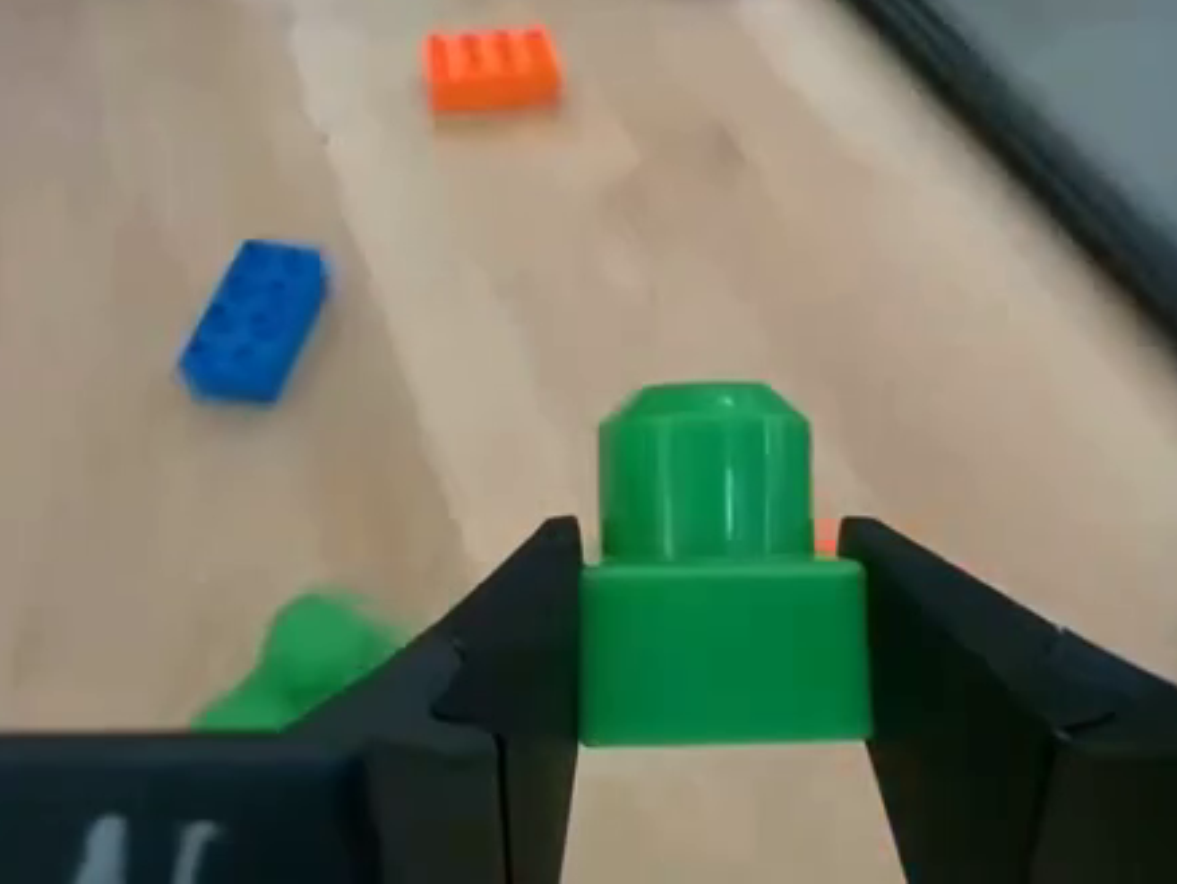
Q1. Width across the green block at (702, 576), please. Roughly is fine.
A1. Around 0.03 m across.

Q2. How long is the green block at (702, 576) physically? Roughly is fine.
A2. About 0.04 m, I think.

